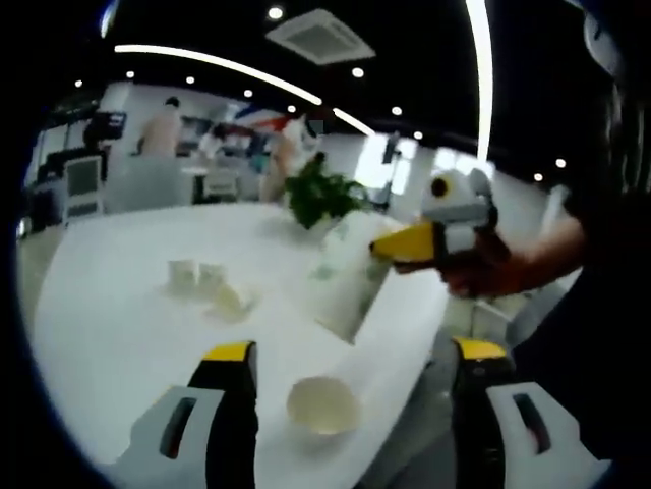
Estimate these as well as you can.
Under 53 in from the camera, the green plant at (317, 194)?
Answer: yes
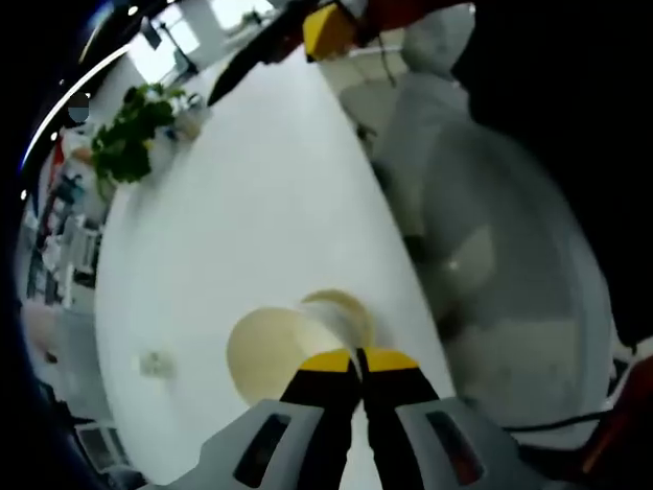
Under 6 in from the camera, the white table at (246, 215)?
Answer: no
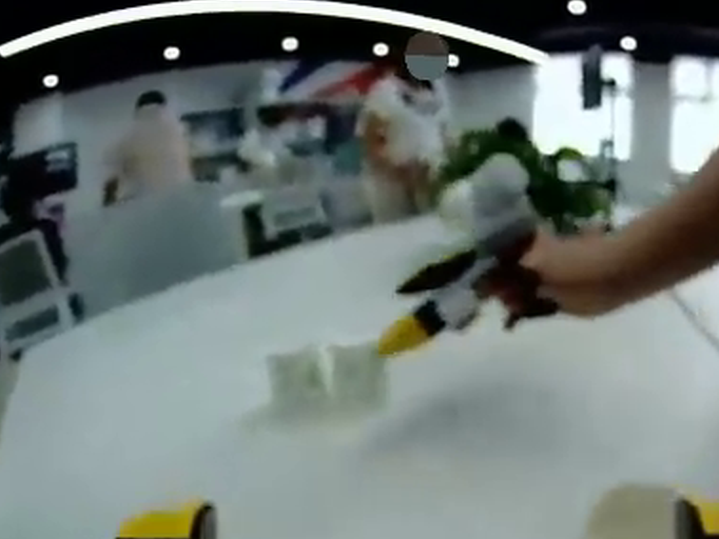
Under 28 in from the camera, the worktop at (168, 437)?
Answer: yes
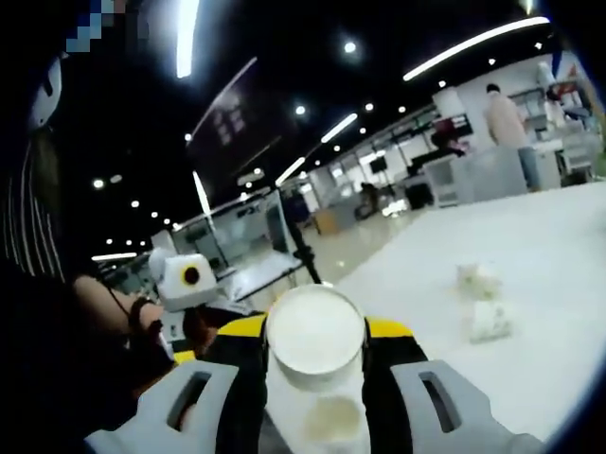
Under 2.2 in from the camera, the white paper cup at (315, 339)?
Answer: no
